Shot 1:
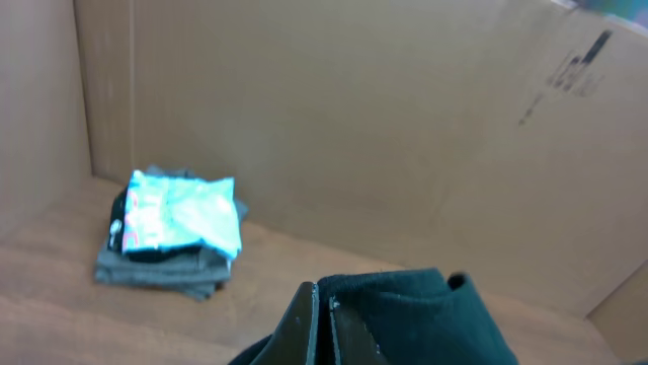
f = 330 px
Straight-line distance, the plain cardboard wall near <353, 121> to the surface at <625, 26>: 55.3 centimetres.
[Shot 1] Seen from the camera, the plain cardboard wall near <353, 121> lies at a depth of 75.5 centimetres.
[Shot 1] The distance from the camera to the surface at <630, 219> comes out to 87.8 centimetres.
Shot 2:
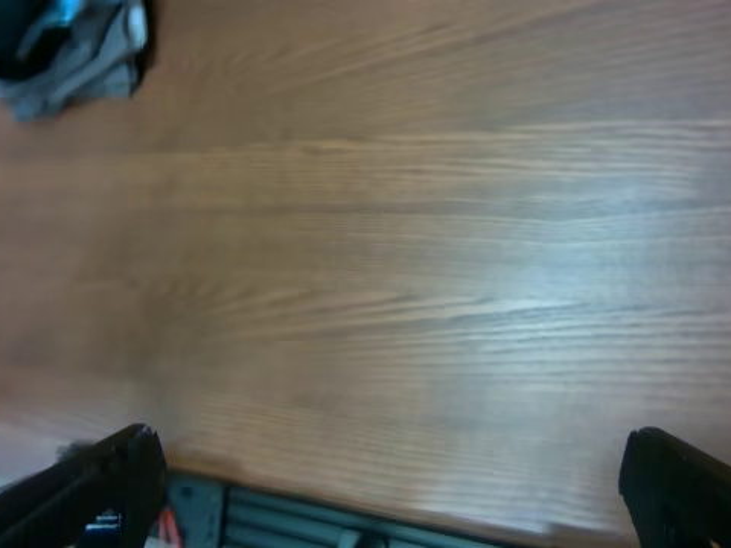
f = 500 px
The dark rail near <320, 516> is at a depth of 46.6 centimetres.
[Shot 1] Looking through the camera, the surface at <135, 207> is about 65.3 centimetres away.
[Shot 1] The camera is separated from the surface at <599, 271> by 98.0 centimetres.
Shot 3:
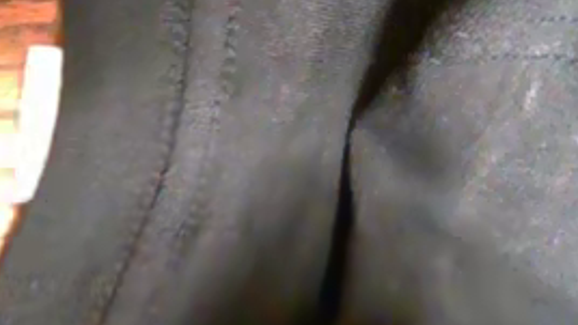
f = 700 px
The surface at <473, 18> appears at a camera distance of 12.0 centimetres.
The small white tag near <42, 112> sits 11.2 centimetres from the camera.
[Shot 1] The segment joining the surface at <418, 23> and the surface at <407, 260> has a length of 65.2 centimetres.
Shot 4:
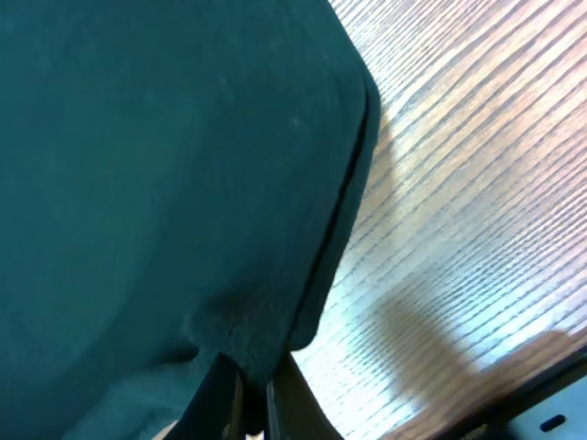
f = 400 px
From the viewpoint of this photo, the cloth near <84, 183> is 28.6 centimetres away.
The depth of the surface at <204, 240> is 27.6 centimetres.
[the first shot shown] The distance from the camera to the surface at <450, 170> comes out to 82.3 centimetres.
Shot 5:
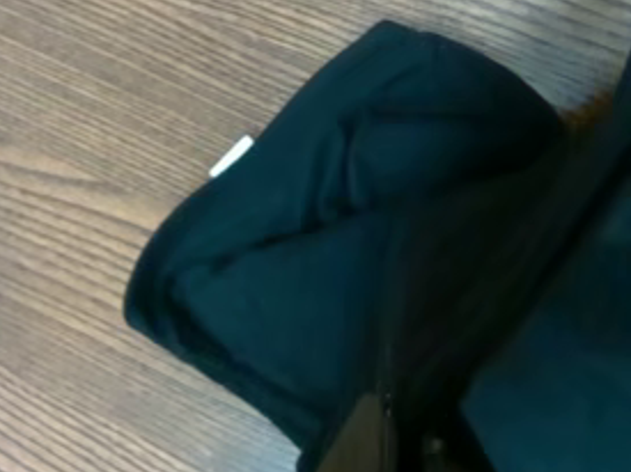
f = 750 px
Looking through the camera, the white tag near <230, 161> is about 34.4 centimetres away.
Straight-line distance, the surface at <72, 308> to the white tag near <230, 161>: 12.2 centimetres.
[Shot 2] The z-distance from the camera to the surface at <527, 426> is 41.7 centimetres.
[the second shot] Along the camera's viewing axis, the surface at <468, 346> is 44.7 centimetres out.
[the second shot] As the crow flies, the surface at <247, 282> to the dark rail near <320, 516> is 25.2 centimetres.
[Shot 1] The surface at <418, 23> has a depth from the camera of 63.5 centimetres.
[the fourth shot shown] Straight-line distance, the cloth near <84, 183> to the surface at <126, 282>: 8.2 centimetres.
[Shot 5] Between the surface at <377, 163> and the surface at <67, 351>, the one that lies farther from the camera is the surface at <67, 351>.
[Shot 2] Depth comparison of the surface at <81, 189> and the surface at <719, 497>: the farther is the surface at <81, 189>.
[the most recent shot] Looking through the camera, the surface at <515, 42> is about 28.4 centimetres away.
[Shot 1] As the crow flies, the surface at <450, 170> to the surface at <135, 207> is 71.7 centimetres.
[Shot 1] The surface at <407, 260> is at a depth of 99.3 centimetres.
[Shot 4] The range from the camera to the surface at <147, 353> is 29.4 centimetres.
